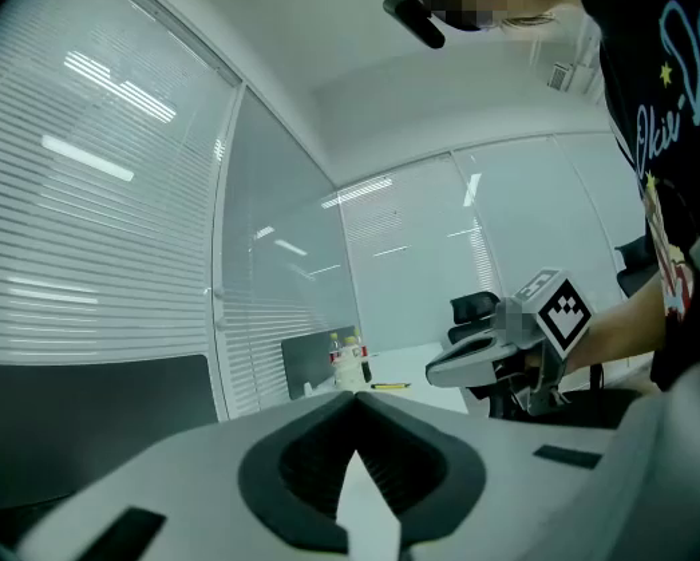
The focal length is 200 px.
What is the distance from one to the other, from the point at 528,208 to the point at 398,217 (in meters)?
1.115

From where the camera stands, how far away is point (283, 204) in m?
0.987

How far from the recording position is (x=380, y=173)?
1770 millimetres

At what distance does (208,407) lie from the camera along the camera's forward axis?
383mm

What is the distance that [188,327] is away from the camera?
438mm

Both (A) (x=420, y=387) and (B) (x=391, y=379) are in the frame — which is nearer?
(A) (x=420, y=387)

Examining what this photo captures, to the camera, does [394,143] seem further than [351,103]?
No

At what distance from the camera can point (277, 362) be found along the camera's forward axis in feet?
2.255

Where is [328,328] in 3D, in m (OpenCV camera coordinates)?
(-0.122, 0.272, 1.118)

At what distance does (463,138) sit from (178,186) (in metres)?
2.144

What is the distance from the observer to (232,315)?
1.871ft

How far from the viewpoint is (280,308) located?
2.597 feet

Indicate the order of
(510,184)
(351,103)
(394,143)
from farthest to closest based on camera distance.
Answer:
(351,103) → (394,143) → (510,184)

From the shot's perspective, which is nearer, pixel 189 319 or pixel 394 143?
pixel 189 319

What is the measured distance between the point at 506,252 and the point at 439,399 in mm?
1366

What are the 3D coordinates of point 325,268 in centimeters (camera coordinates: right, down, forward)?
(-15.4, -7.8, 128.2)

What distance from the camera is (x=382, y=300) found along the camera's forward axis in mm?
1616

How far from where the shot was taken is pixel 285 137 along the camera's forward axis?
1.161 meters

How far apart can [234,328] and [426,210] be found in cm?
159.6

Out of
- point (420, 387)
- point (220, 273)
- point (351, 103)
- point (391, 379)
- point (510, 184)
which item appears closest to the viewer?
point (220, 273)

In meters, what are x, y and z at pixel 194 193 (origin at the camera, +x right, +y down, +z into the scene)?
(-0.491, -0.279, 0.526)

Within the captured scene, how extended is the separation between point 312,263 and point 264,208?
40.8 cm

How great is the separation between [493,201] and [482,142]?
62.7 centimetres
